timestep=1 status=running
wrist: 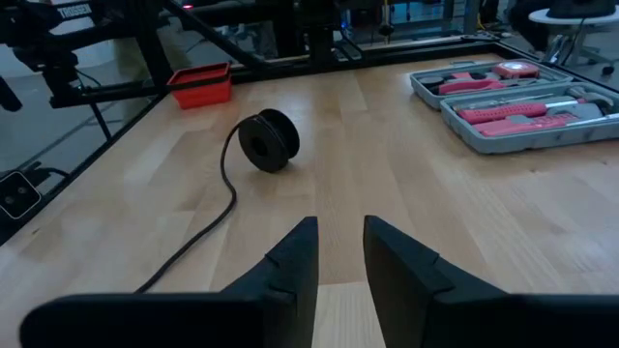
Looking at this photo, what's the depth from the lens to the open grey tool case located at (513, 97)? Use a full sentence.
The camera is separated from the open grey tool case located at (513, 97) by 0.430 m.

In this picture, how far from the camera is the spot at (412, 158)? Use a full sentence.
From the viewpoint of this photo, the spot at (412, 158) is 0.370 m away.

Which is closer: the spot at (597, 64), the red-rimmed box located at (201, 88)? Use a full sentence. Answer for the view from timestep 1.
Checking the spot at (597, 64) against the red-rimmed box located at (201, 88), the one with less depth is the red-rimmed box located at (201, 88).

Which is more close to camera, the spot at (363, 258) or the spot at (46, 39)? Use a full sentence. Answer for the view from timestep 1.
Between the spot at (363, 258) and the spot at (46, 39), the one closer to the camera is the spot at (363, 258).

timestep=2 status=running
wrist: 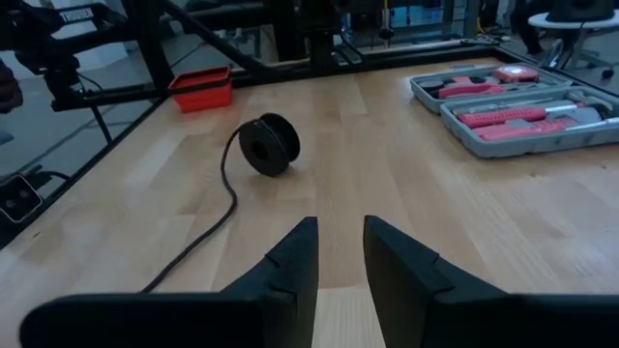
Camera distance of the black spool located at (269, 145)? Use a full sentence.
Along the camera's viewing axis, the black spool located at (269, 145) is 0.354 m out.

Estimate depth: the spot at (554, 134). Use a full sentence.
From the viewpoint of this photo, the spot at (554, 134) is 0.338 m away.

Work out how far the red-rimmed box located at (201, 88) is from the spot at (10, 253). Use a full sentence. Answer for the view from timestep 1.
The actual distance between the red-rimmed box located at (201, 88) and the spot at (10, 253) is close to 0.385 m.

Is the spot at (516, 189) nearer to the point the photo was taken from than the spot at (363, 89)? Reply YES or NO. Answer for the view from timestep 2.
YES

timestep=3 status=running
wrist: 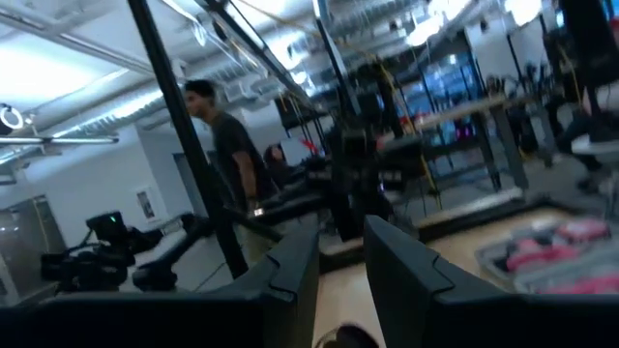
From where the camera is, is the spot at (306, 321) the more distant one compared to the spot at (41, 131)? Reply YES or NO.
NO

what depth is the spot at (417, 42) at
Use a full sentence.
Relative to the camera, the spot at (417, 42) sits at a depth of 4.913 m.

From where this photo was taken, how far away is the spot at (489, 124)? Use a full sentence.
The depth of the spot at (489, 124) is 3.164 m.

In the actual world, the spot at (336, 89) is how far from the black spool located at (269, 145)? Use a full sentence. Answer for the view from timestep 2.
The direct distance between the spot at (336, 89) and the black spool located at (269, 145) works out to 0.315 m.

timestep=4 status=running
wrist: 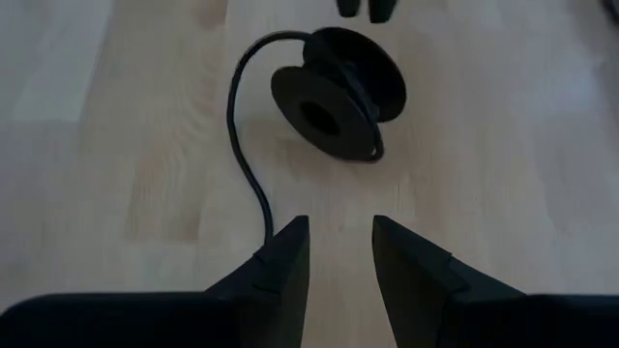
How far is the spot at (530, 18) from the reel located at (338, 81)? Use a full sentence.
The distance separating the spot at (530, 18) and the reel located at (338, 81) is roughly 0.213 m.

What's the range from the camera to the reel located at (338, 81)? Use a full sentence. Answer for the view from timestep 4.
The camera is separated from the reel located at (338, 81) by 0.143 m.

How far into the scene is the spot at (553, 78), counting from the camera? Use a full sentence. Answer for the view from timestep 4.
The camera sees the spot at (553, 78) at a depth of 0.231 m.

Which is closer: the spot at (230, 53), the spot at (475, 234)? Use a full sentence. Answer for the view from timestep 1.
Looking at the spot at (230, 53) and the spot at (475, 234), the camera sits closer to the spot at (475, 234).

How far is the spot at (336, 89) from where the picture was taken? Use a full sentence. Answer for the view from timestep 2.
The distance between the lens and the spot at (336, 89) is 0.621 m.

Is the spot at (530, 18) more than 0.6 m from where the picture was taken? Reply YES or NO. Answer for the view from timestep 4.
NO

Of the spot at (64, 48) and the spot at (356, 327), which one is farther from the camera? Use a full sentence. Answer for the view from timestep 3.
Between the spot at (356, 327) and the spot at (64, 48), the greater distance from the camera belongs to the spot at (64, 48).

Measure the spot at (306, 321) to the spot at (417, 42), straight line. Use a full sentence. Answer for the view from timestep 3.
The spot at (417, 42) lies at a distance from the spot at (306, 321) of about 5.544 m.

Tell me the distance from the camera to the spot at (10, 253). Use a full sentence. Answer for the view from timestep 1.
The camera is separated from the spot at (10, 253) by 0.316 m.

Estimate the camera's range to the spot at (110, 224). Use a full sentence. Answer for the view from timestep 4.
The spot at (110, 224) is at a depth of 0.181 m.

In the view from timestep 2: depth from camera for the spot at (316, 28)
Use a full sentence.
From where the picture was taken, the spot at (316, 28) is about 0.647 m away.

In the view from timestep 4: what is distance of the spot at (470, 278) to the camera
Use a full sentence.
The spot at (470, 278) is at a depth of 0.063 m.

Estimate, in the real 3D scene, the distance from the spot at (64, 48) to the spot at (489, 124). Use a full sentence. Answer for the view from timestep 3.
As the crow flies, the spot at (64, 48) to the spot at (489, 124) is 4.680 m.

